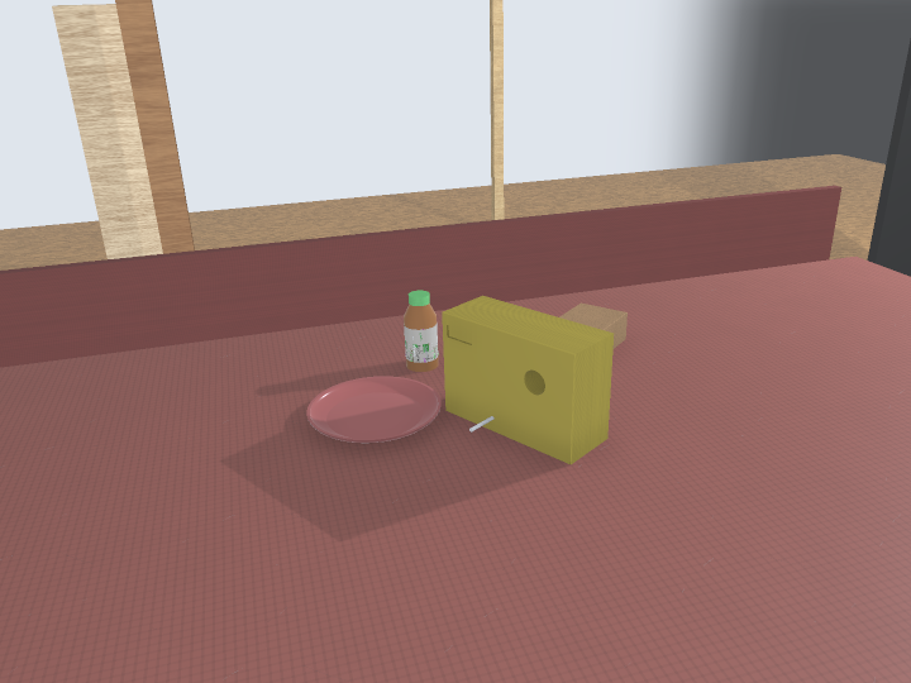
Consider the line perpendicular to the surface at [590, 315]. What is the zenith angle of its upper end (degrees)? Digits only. 0
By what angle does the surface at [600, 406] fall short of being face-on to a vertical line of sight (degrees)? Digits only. 90
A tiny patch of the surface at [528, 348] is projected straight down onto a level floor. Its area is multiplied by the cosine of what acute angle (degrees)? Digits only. 89
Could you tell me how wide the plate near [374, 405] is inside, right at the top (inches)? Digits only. 6.5
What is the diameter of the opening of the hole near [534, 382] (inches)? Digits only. 1.2
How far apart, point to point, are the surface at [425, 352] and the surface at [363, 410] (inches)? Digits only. 5.6
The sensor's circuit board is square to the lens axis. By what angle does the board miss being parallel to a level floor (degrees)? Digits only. 67
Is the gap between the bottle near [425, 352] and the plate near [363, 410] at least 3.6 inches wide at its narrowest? no
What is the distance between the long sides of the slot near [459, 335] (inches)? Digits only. 0.6
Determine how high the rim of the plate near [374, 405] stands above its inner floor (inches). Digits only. 0.5
